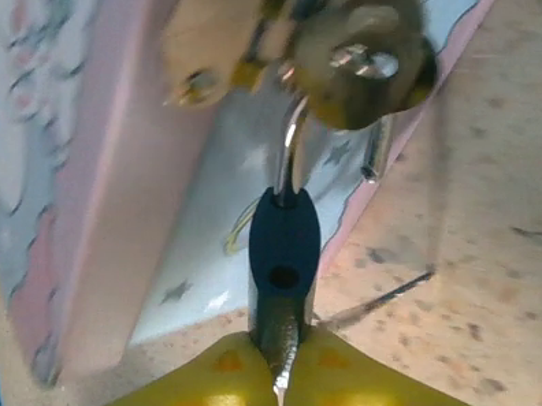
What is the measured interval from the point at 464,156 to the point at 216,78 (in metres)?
0.06

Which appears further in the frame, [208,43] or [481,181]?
[481,181]

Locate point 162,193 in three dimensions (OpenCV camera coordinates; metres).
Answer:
(-0.017, -0.002, 0.083)

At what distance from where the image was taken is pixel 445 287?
122 millimetres

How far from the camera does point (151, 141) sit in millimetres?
75

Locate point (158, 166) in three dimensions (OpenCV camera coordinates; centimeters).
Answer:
(-1.7, -0.6, 7.9)

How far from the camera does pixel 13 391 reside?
50.0cm

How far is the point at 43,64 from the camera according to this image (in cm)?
8.5

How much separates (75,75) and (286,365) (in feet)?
0.17

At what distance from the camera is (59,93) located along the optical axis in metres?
0.08

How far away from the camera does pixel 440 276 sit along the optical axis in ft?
0.40

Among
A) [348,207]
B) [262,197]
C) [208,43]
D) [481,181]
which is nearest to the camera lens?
[208,43]

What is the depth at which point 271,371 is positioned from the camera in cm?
8.0

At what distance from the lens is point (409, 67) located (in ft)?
0.25

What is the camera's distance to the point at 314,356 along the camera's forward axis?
0.08 meters

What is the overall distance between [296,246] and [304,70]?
2.8 centimetres

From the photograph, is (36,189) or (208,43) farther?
(36,189)

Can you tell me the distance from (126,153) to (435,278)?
0.261ft

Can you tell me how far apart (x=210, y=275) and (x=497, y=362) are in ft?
0.21

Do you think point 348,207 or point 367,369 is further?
point 348,207

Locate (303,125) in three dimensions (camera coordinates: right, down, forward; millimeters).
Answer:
(5, -12, 84)

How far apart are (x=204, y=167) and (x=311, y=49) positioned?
2.5cm

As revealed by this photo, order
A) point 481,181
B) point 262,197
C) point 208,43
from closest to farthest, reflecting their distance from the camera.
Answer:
point 208,43 < point 262,197 < point 481,181
